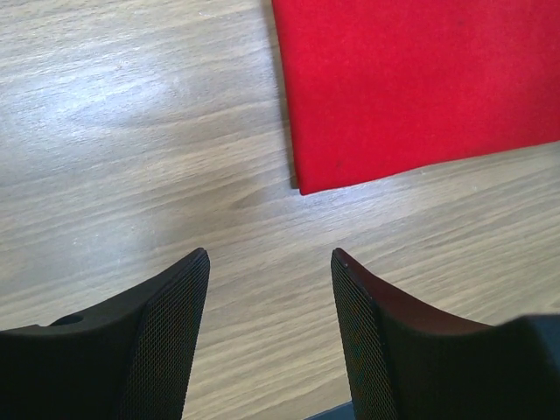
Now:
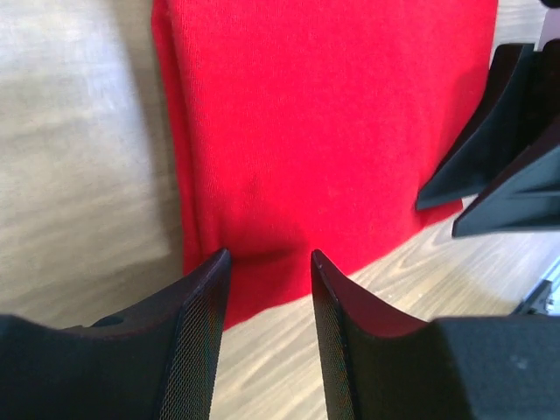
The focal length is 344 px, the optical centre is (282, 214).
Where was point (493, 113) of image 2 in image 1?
out of view
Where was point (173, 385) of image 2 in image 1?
on the gripper
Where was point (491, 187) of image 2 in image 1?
out of view
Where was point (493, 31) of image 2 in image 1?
out of view
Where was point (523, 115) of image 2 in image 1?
out of view
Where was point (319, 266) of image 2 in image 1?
on the gripper
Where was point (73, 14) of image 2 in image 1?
out of view
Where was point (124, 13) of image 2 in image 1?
out of view
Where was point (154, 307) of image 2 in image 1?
on the gripper
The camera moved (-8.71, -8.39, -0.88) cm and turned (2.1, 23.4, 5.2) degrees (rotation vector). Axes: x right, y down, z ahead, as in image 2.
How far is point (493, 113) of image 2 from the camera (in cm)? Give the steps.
Same point in image 1: out of view, so can't triangulate
Estimated depth ≈ 22.3 cm
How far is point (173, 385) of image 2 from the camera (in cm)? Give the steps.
Same point in image 1: it moves with the camera, so can't triangulate
Estimated depth ≈ 7.2 cm
